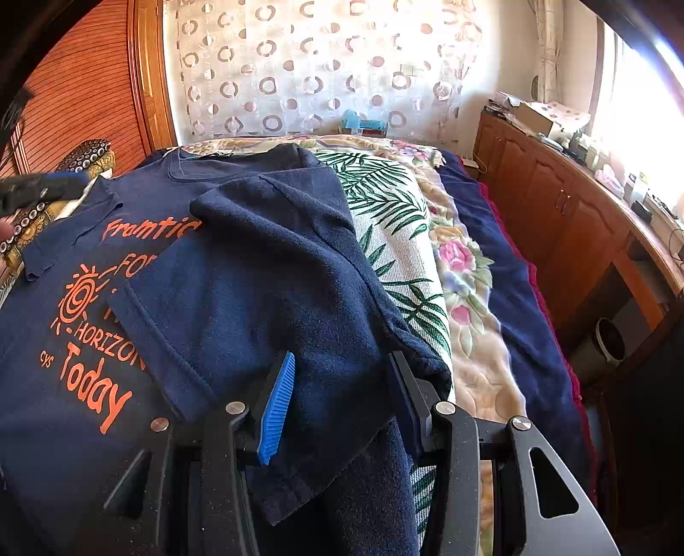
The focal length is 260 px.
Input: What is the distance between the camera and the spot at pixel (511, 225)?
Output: 126cm
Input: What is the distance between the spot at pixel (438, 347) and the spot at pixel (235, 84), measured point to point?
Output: 216cm
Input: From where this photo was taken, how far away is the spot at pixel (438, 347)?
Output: 14cm
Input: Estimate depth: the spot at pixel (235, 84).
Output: 138cm
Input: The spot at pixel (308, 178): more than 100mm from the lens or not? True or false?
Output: true
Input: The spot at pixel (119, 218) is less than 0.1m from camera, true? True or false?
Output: false
